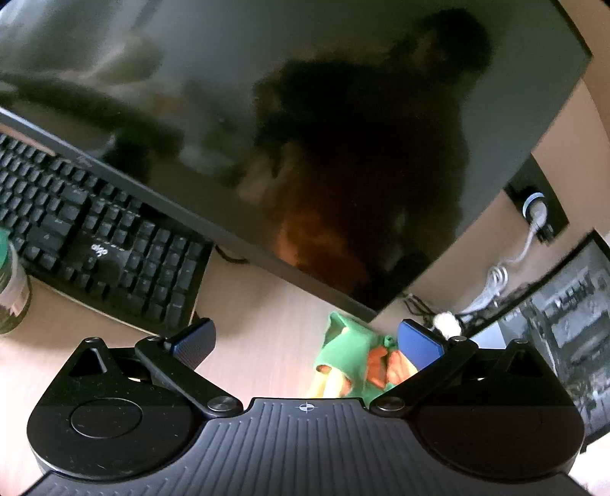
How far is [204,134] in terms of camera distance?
0.19m

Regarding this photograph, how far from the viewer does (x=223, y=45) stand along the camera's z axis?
0.483ft

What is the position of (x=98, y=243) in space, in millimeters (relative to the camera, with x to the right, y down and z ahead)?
(-191, -11, 219)

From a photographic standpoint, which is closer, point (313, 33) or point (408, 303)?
point (313, 33)

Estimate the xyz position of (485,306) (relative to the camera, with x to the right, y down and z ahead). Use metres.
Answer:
(0.417, 0.116, 0.547)

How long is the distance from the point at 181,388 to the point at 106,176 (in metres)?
0.22

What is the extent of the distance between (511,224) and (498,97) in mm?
353

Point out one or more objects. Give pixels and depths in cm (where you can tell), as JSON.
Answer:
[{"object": "jar", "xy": [13, 282]}, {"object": "monitor", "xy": [324, 133], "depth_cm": 18.8}, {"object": "desk", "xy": [263, 324], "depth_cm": 32.9}, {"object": "garment", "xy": [354, 359], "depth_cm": 32.0}]

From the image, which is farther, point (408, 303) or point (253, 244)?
point (408, 303)

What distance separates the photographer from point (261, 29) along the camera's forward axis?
0.14 metres

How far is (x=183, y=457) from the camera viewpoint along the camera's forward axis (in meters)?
0.04

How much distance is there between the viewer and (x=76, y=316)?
0.20 metres

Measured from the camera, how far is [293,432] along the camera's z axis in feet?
0.17

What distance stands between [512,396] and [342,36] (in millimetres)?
203

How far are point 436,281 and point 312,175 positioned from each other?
0.43 metres

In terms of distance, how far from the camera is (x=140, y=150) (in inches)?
7.50

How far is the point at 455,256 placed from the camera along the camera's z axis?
0.49 m

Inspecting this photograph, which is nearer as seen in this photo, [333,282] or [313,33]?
[313,33]
